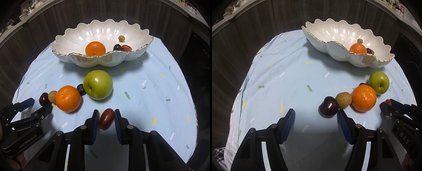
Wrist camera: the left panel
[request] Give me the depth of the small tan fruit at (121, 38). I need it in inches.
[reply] 8.9 in or so.
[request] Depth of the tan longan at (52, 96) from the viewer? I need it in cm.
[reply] Roughly 12.5 cm from the viewpoint.
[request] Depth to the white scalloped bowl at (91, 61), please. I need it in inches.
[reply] Its depth is about 5.2 in.
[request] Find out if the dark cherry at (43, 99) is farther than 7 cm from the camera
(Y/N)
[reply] Y
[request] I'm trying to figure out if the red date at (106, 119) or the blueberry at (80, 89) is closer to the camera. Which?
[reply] The red date, I think.
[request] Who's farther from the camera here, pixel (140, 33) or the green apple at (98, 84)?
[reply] Pixel (140, 33) sits farther back.
